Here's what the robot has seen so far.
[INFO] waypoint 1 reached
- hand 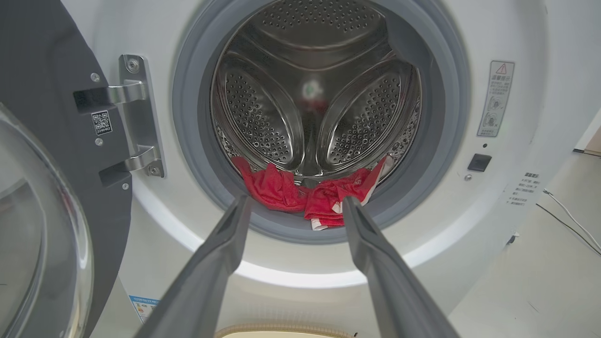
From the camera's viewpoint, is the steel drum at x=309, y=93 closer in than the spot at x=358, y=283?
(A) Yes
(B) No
(B)

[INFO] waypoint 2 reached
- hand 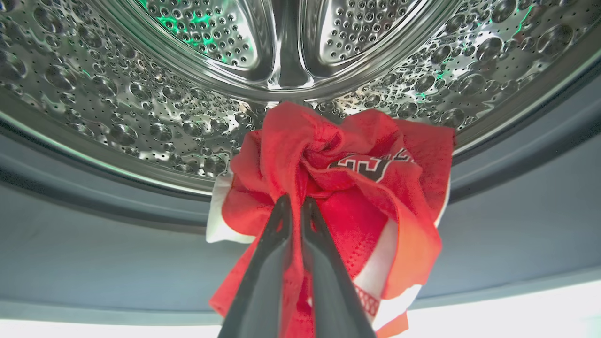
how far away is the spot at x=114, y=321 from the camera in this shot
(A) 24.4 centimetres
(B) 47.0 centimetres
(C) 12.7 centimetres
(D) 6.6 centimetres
(C)

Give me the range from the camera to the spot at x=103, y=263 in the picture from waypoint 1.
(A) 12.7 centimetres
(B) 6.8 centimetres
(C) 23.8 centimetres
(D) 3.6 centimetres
(C)

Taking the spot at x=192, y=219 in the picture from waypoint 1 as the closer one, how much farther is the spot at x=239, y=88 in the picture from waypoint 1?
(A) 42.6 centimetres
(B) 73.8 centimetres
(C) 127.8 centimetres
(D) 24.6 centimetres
(D)

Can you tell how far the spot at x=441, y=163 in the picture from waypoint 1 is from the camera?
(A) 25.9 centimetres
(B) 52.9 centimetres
(A)

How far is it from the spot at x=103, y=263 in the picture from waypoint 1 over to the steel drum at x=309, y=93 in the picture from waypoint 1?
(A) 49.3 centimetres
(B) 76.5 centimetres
(A)

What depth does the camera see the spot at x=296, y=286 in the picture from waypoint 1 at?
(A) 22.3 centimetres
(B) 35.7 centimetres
(B)

